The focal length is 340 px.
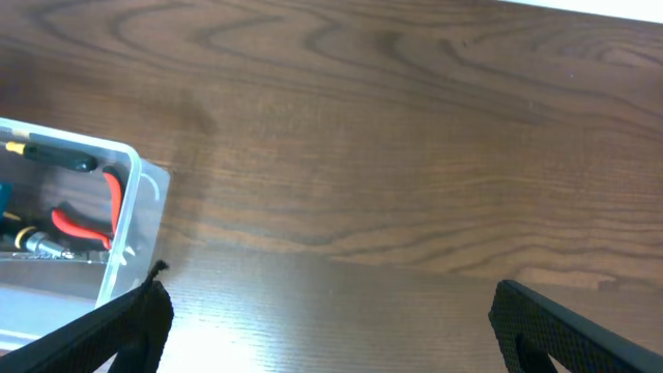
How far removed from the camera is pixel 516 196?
0.400 m

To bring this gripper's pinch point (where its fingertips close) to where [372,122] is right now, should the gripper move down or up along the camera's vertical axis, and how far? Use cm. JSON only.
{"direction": "up", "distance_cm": 11.0}

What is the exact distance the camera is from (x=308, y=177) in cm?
39.5

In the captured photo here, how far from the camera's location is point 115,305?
0.076 m

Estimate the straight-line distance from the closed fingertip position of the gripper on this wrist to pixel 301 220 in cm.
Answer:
29.6

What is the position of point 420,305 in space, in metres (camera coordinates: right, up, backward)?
(0.105, -0.137, -0.383)

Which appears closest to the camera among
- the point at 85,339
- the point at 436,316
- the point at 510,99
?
the point at 85,339

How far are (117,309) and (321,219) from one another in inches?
12.51

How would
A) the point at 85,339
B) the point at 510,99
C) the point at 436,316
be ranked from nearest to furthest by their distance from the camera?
the point at 85,339, the point at 436,316, the point at 510,99

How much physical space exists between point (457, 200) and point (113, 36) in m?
0.460

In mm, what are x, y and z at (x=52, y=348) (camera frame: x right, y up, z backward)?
(-50, -30, -60)

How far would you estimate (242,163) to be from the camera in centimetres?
39.5

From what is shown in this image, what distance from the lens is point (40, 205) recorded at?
1.242ft

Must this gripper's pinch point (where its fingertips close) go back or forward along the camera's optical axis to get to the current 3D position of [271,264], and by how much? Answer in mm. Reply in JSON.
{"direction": "forward", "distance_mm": 288}

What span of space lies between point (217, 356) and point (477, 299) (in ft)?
0.987

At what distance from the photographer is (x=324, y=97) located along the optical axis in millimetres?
406

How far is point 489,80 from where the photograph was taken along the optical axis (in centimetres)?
41.4

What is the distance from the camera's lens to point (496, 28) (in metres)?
0.422

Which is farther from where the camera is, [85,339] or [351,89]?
[351,89]

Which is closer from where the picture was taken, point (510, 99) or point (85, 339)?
point (85, 339)

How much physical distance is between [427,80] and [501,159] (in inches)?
5.17

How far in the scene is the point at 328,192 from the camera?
394 millimetres

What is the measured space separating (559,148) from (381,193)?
0.228 metres

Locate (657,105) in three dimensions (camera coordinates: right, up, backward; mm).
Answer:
(411, 100, -417)

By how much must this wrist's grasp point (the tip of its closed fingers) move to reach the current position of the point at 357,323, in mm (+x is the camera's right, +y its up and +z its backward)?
(33, -122, -284)

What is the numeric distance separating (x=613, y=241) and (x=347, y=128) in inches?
13.60
